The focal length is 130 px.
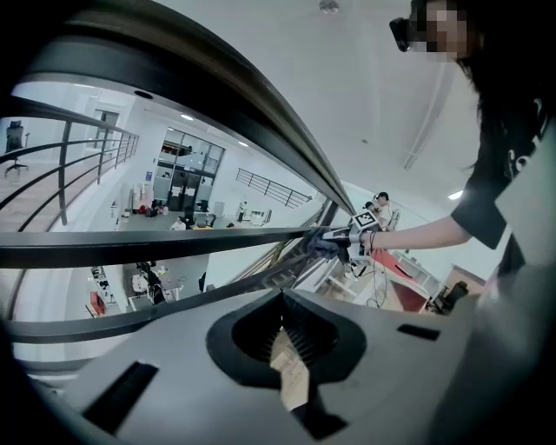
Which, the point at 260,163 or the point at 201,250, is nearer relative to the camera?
the point at 201,250

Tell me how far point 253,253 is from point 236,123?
3295mm

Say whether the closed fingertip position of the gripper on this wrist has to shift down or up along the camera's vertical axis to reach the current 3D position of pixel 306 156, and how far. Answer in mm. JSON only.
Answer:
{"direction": "up", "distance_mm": 196}

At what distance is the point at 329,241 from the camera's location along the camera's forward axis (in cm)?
46.0

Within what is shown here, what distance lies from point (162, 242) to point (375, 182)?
566.4cm

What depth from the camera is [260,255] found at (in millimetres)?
3537

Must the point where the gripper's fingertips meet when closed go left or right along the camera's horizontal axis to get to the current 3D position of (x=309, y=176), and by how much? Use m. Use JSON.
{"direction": "right", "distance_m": 0.067}

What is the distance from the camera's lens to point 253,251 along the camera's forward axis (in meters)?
3.21

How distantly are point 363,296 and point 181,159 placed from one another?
933.5 centimetres

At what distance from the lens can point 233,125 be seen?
13.7cm

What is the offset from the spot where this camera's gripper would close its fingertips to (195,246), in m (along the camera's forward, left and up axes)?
(0.071, 0.142, 0.017)

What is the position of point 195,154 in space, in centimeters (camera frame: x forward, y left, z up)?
(659.1, 522.6, 416.6)

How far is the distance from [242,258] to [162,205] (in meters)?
7.10

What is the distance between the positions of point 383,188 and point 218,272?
5.81m

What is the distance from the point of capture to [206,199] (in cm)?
831.6

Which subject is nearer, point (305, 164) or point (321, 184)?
point (305, 164)

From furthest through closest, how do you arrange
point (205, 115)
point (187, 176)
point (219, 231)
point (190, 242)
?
point (187, 176) > point (219, 231) > point (190, 242) > point (205, 115)

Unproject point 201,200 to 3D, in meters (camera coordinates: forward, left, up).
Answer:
(8.046, 5.441, 1.531)

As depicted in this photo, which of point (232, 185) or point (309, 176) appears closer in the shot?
point (309, 176)

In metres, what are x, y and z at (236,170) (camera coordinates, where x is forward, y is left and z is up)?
(8.701, 3.161, 3.706)

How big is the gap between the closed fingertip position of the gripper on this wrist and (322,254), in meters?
0.39

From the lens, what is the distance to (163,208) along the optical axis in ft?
19.84

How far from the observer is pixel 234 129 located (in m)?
0.14

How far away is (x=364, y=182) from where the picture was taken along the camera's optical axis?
172.93 inches

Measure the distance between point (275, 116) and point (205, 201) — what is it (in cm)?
975.8

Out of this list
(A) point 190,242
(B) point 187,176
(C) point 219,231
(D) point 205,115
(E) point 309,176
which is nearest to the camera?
(D) point 205,115

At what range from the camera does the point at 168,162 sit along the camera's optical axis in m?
5.59
